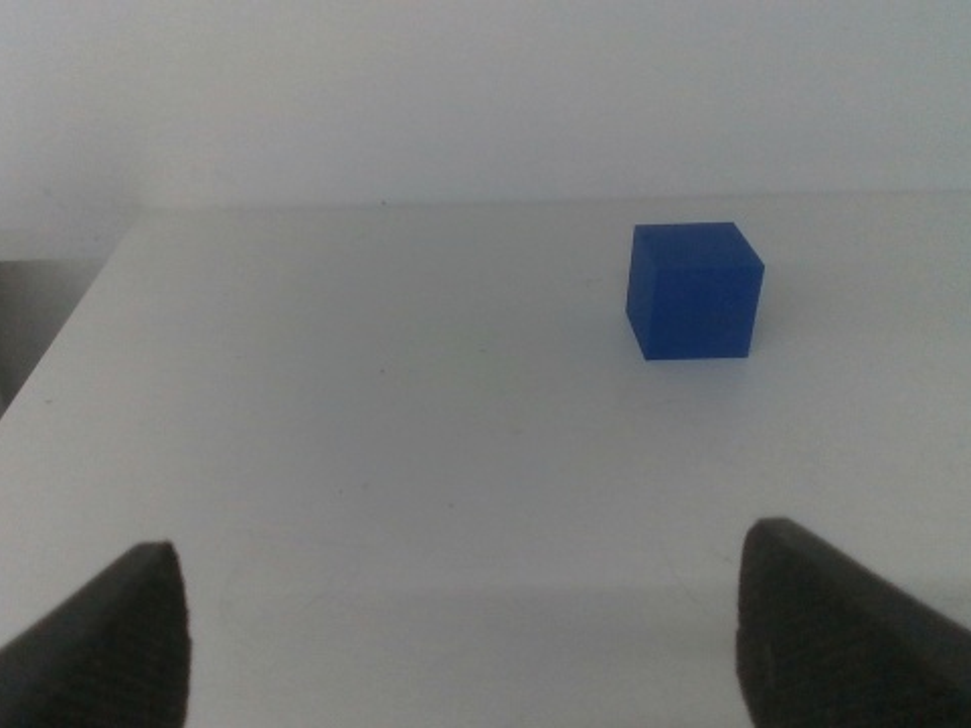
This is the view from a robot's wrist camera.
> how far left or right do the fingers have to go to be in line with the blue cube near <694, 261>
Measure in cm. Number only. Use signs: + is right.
11.8
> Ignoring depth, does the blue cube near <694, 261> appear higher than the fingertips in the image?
yes
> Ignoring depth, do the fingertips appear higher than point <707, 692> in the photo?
yes
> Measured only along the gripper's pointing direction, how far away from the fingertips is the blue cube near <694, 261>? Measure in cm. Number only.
32.5
